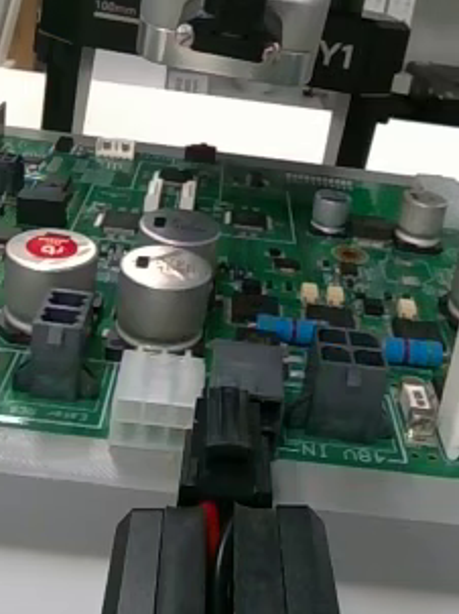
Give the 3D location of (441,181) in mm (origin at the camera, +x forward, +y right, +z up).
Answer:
(252, 68, 40)

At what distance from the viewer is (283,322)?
17.0 centimetres

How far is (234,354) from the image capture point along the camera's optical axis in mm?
145

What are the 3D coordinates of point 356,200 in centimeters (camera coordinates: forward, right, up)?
(24.8, 4.0, 3.4)

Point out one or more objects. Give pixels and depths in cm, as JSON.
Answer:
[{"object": "white connector", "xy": [157, 395], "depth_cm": 13.5}]

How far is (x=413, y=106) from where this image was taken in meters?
2.529

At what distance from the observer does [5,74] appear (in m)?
0.828

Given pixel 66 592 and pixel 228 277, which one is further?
pixel 228 277

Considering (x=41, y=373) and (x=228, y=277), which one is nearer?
(x=41, y=373)

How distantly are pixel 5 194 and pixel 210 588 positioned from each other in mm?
146

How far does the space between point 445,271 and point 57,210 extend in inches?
4.04

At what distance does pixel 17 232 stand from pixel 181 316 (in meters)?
0.060

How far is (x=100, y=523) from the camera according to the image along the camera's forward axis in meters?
0.133

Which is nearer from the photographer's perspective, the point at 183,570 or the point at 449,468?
the point at 183,570

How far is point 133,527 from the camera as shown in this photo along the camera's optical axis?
10.4 centimetres

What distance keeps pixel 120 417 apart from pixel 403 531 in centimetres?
4.8

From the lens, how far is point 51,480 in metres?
0.129

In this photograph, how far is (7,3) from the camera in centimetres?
95.1
